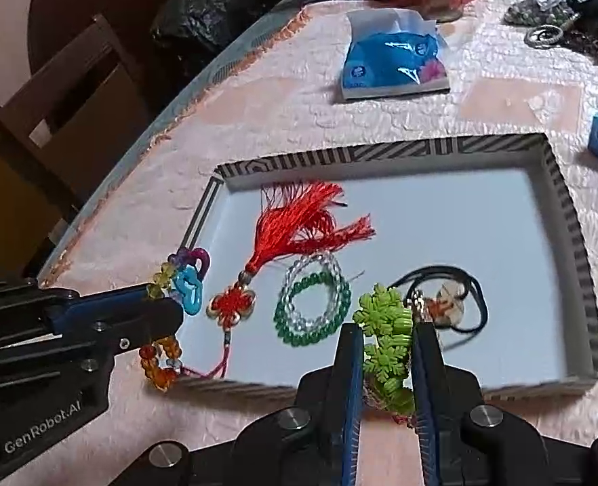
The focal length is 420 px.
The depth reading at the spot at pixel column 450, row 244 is 32 centimetres.
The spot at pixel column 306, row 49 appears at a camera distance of 64 centimetres.
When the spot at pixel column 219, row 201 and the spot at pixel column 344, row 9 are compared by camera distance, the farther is the spot at pixel column 344, row 9.
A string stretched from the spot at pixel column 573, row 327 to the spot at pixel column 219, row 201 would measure 35 centimetres.
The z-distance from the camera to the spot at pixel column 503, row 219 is 32 centimetres.
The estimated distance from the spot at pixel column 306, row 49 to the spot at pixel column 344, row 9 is 16 centimetres.
